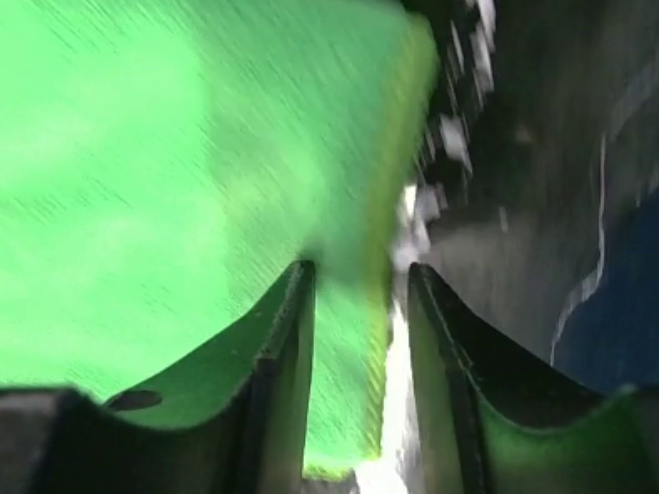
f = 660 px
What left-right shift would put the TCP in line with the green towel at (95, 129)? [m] Left 0.056 meters.
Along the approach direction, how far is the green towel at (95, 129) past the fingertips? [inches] Around 0.8 inches.
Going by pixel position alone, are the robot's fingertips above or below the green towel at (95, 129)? Below.
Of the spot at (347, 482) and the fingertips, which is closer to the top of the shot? The fingertips.
